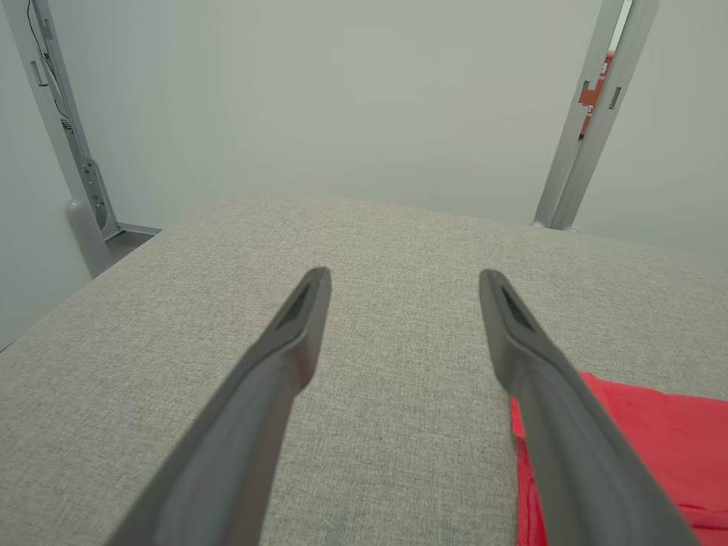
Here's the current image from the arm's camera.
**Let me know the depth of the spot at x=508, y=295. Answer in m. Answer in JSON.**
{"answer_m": 0.091}

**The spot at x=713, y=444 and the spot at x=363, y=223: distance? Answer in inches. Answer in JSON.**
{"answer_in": 12.7}

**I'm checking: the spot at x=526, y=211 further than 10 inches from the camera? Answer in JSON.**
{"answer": true}

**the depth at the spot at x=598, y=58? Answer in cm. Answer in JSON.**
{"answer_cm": 54.1}

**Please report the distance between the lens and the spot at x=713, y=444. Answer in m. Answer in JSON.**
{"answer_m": 0.187}

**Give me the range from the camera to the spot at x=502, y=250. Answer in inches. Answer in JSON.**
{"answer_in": 13.9}

